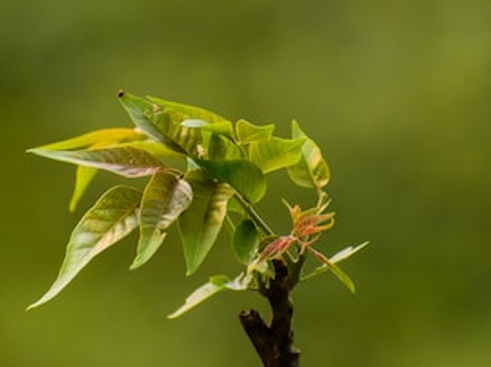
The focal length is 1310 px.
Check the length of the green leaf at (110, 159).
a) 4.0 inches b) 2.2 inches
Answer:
b) 2.2 inches
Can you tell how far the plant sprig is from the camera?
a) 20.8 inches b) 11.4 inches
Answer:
a) 20.8 inches
